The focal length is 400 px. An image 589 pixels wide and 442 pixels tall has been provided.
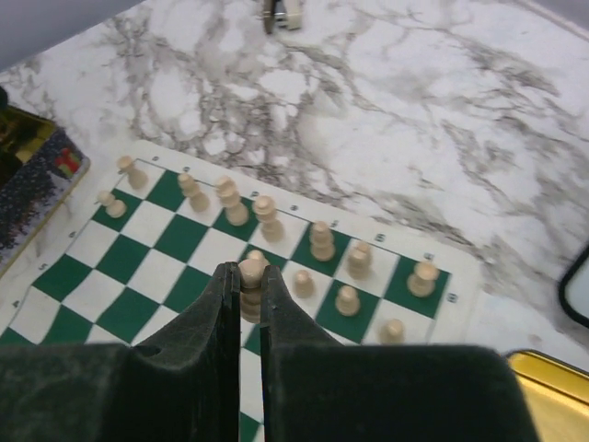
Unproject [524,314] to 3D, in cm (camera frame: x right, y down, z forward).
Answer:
(15.2, 6.2, 27.4)

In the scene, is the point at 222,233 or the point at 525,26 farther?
the point at 525,26

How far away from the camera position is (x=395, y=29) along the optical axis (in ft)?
1.411

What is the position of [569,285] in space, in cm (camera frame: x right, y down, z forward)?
(16.2, 3.8, 24.5)

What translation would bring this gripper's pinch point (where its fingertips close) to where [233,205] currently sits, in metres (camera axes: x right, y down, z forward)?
(-0.032, -0.032, 0.157)

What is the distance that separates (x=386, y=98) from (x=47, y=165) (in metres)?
0.317

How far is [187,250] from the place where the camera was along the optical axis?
0.324 m

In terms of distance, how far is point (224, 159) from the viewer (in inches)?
14.53

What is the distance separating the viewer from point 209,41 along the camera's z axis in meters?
0.460

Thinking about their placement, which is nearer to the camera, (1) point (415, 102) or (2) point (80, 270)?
(2) point (80, 270)

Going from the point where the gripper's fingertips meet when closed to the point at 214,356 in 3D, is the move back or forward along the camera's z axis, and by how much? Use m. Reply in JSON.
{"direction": "back", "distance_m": 0.081}

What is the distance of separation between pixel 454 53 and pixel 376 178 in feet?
0.548

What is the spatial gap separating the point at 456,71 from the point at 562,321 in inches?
9.52

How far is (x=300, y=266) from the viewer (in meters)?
0.306

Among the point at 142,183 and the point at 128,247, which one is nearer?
the point at 128,247

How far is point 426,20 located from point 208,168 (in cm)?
28.1

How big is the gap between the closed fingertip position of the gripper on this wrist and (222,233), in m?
0.186

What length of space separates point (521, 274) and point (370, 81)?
22.2 centimetres

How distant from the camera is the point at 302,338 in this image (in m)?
0.079

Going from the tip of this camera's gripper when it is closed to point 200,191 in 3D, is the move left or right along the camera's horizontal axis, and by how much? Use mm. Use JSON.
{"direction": "left", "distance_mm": 62}

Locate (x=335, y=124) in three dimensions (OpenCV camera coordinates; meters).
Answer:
(0.037, -0.089, 0.374)

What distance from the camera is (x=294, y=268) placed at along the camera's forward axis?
0.306 meters

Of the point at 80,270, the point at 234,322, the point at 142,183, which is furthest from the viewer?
the point at 142,183

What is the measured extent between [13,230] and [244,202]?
20.5cm

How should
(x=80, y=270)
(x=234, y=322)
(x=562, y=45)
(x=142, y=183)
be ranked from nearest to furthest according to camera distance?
(x=234, y=322)
(x=80, y=270)
(x=142, y=183)
(x=562, y=45)

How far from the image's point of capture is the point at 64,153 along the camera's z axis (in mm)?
352

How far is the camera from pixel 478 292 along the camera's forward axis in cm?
28.4
